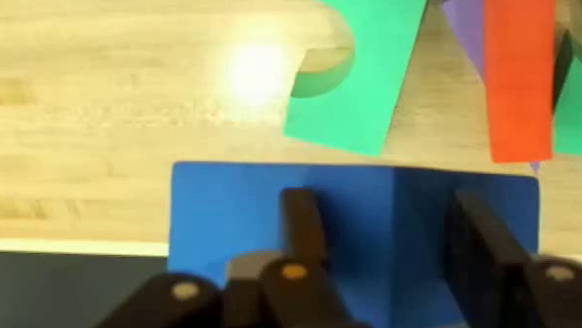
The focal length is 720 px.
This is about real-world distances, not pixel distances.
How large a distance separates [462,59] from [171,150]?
0.251 metres

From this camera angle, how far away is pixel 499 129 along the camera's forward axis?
45.7 centimetres

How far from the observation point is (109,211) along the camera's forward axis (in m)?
0.669

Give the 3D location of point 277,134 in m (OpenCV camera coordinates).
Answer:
(-0.011, -0.024, 0.583)

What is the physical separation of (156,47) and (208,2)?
0.200 feet

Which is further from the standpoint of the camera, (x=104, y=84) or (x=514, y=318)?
(x=104, y=84)

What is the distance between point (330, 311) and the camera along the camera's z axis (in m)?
0.114

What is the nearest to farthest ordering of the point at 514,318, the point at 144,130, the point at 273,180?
the point at 514,318
the point at 273,180
the point at 144,130

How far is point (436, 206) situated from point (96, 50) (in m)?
0.444

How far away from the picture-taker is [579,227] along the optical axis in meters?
0.584

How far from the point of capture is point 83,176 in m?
0.650

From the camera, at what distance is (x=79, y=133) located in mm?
619

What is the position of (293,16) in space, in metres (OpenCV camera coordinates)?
(0.001, -0.106, 0.518)

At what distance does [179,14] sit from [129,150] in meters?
0.144

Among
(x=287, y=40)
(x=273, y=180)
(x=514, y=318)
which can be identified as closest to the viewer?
(x=514, y=318)

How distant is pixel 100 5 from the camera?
0.541 metres

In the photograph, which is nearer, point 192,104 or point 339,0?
point 339,0

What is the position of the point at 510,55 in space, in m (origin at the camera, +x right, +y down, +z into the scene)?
(0.127, -0.063, 0.426)

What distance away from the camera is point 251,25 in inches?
20.81

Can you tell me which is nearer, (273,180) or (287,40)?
(273,180)

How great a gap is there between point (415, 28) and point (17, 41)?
1.049ft

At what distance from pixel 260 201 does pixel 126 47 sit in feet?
1.340

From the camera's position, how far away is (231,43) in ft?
1.773
